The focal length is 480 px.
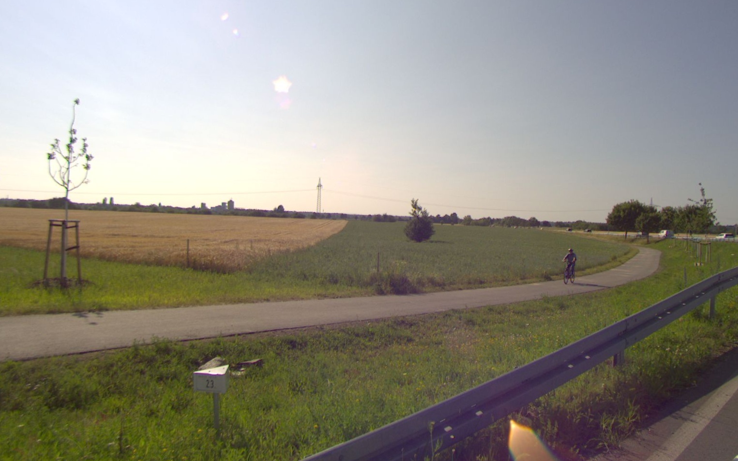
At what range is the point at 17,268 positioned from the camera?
15.5 m

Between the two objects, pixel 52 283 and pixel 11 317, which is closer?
pixel 11 317

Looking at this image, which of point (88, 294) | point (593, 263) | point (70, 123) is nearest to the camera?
point (88, 294)

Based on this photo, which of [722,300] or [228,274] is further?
[228,274]

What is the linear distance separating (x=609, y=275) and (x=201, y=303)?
2653cm

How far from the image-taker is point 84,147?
44.0ft

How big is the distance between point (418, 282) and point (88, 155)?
11.4 metres

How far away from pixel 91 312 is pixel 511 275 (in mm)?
19903

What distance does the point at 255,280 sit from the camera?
16502 mm

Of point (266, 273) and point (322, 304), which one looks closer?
point (322, 304)

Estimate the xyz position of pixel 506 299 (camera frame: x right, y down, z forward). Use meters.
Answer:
(4.41, 2.12, 15.39)

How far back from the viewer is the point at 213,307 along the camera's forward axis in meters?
10.8

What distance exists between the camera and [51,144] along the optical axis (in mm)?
13232

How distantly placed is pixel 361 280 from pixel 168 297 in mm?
7219

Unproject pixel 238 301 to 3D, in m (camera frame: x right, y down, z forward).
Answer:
(-3.23, 1.68, 11.89)

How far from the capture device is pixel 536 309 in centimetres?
1382

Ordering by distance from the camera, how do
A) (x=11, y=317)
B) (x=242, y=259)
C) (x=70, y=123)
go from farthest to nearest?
(x=242, y=259) → (x=70, y=123) → (x=11, y=317)

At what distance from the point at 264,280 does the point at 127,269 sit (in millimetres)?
4996

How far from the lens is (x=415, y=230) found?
74411 mm

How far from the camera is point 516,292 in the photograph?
17.9 m

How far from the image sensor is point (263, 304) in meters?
11.7

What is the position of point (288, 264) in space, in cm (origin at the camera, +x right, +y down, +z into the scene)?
(-330, 137, 1978)

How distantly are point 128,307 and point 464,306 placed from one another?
7962 millimetres
